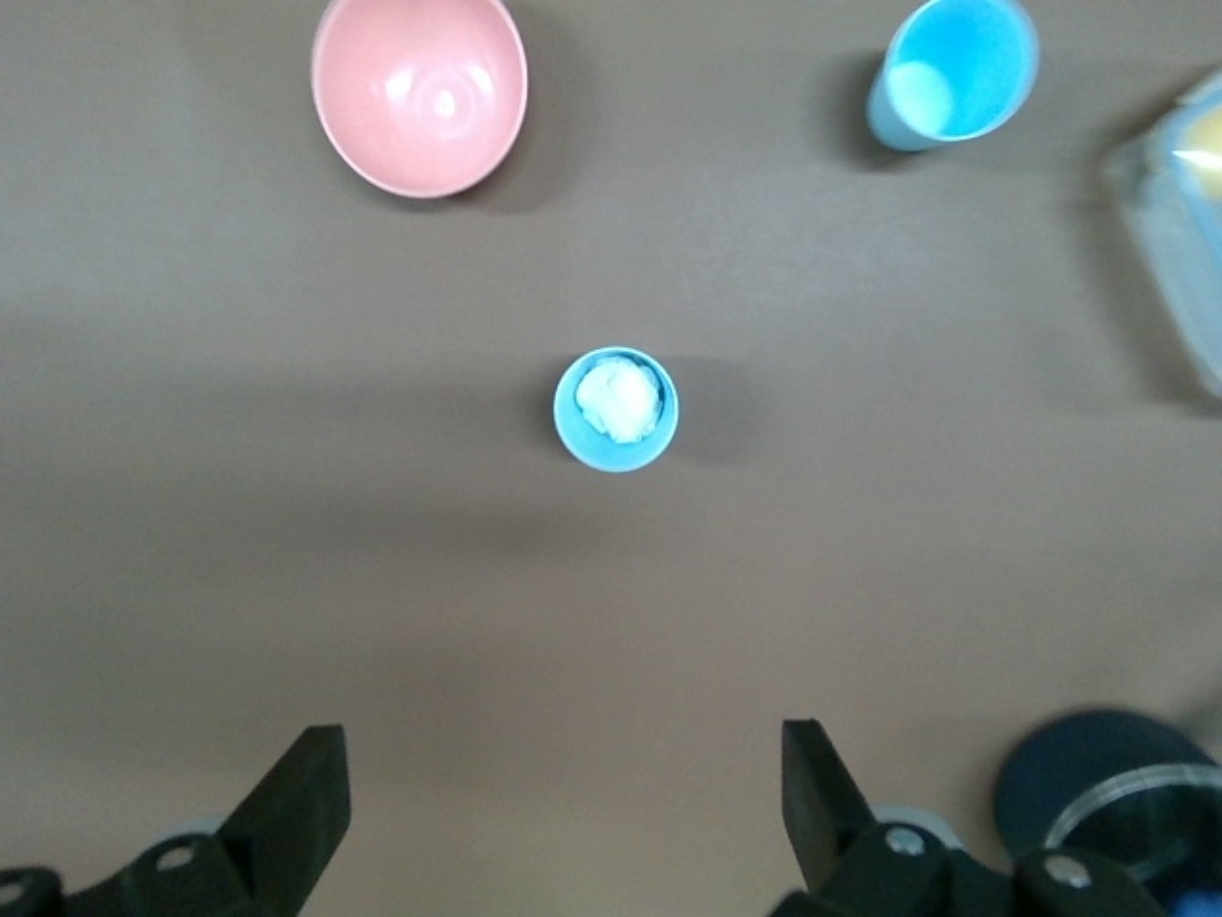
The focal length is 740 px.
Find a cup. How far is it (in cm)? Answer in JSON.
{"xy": [961, 62], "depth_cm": 44.6}
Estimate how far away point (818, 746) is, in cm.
13.3
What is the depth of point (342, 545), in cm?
56.6
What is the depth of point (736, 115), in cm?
48.1
